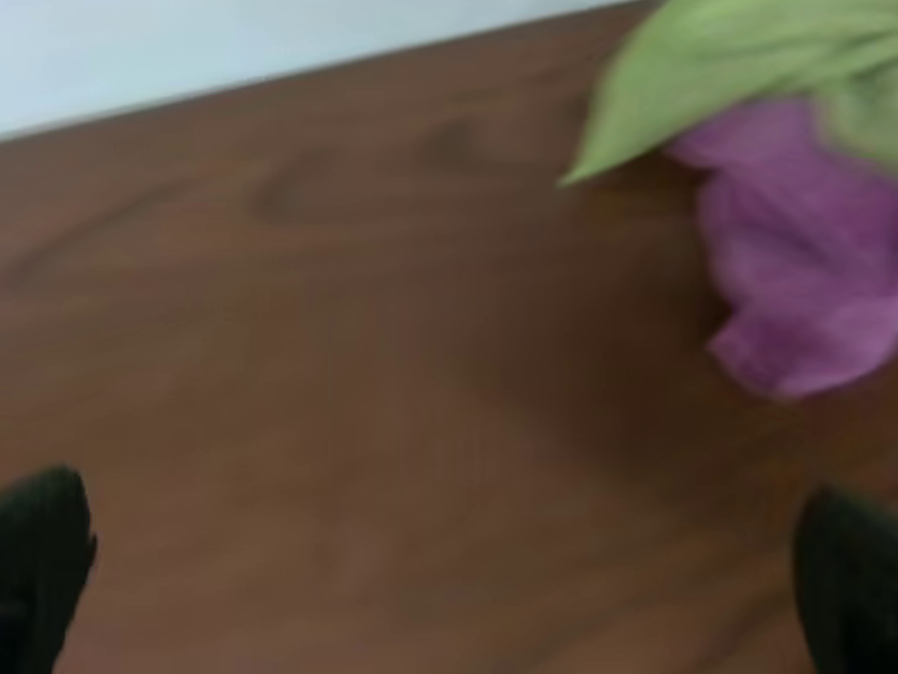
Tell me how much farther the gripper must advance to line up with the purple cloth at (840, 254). 17.0 cm
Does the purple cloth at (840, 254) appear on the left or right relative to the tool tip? right
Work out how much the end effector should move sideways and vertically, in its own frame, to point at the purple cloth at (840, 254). right by 14.5 cm and down by 3.4 cm
